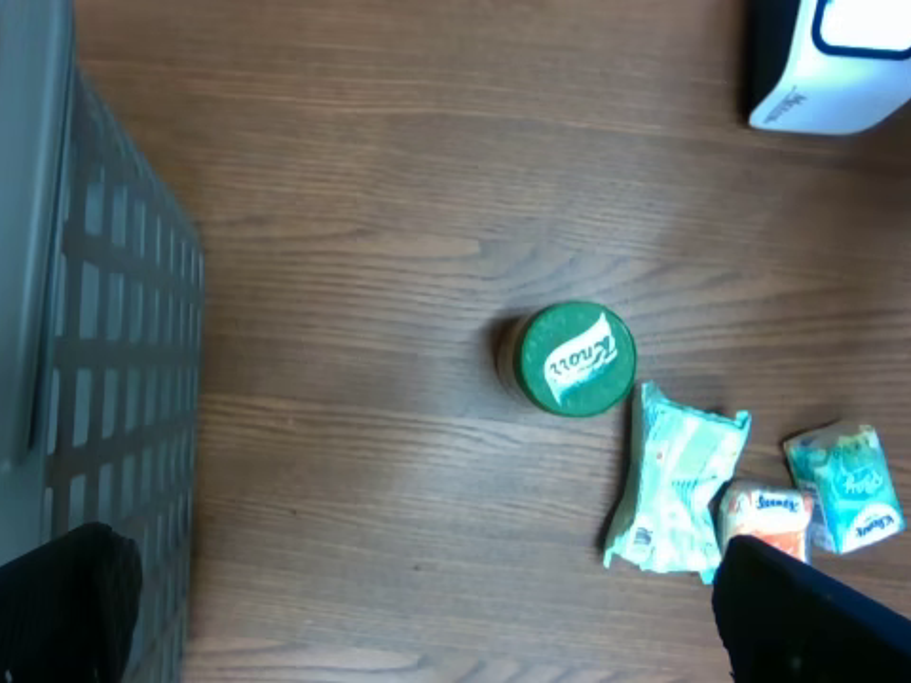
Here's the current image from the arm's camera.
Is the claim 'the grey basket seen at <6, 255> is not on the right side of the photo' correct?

Yes

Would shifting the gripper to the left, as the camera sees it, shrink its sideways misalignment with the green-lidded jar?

No

